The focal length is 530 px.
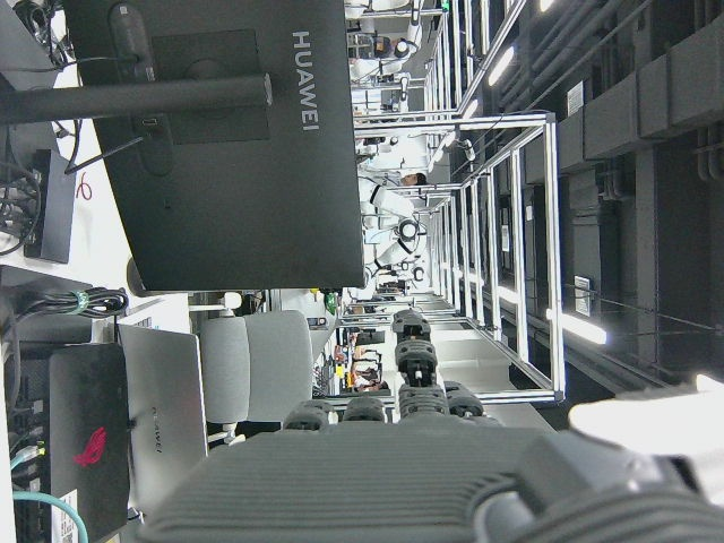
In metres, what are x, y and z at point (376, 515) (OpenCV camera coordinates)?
(0.002, 0.036, 0.078)

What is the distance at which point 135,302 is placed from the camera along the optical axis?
0.89 m

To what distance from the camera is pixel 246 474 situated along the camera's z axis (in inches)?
3.57

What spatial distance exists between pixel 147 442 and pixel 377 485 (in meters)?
0.81

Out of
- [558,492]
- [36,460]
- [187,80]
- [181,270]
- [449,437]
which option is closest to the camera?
[558,492]

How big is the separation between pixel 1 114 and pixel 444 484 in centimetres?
60.6

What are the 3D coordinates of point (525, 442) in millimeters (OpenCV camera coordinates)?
(30, 31, 98)

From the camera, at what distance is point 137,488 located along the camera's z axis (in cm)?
81.3

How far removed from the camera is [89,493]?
68.9 cm

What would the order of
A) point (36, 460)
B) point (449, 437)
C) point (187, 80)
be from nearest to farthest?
point (449, 437) → point (187, 80) → point (36, 460)

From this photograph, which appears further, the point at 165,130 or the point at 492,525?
the point at 165,130

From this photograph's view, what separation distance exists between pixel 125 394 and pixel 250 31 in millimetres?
550

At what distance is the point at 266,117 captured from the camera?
0.62m

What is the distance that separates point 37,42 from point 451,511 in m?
0.80

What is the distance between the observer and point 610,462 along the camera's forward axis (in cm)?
7.1

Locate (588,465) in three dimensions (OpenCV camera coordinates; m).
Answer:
(0.030, 0.025, 0.069)

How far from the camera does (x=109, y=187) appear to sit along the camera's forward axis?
2.745 feet

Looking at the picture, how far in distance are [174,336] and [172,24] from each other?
16.05 inches

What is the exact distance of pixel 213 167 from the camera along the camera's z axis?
0.66 meters

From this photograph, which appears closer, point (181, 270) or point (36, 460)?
point (36, 460)

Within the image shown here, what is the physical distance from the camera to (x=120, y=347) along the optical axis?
79.0cm

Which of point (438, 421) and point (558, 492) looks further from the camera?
point (438, 421)

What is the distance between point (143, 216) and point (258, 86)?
268 millimetres
